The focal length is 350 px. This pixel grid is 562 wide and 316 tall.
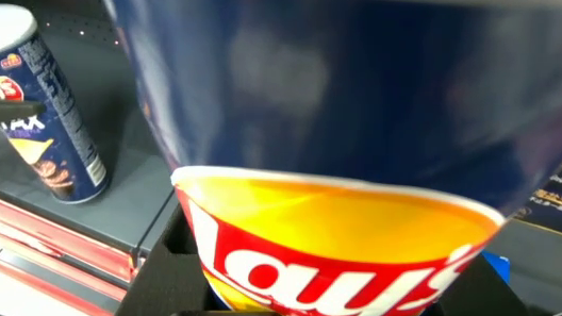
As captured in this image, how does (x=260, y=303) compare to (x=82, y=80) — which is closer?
(x=260, y=303)

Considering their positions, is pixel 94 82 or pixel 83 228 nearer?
pixel 83 228

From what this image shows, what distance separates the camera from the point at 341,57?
3.8cm

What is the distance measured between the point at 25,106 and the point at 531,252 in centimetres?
51.5

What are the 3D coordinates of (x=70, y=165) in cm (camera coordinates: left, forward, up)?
(22.2, 35.9, -0.8)

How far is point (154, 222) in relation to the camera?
1.289 ft

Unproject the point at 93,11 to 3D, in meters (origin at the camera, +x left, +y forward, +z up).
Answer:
(0.291, 0.528, 0.228)

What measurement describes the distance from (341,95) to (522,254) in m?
0.43

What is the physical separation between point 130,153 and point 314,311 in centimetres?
43.7

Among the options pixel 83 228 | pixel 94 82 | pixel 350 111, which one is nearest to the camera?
pixel 350 111

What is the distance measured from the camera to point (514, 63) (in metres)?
0.04

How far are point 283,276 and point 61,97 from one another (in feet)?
1.10

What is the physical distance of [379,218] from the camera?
0.166ft

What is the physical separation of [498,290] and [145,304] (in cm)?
7.8

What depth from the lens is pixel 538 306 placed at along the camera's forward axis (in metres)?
0.33

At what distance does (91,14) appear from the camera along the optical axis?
53.7cm

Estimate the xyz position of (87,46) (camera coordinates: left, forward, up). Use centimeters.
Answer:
(33.3, 58.8, 19.2)

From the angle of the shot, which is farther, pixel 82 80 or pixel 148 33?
pixel 82 80

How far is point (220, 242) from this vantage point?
0.06 metres

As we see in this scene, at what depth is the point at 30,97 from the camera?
0.29 m

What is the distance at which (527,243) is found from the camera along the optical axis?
37.4 centimetres

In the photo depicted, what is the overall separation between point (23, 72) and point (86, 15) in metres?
0.32

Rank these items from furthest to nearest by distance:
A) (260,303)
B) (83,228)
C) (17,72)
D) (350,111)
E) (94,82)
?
1. (94,82)
2. (83,228)
3. (17,72)
4. (260,303)
5. (350,111)
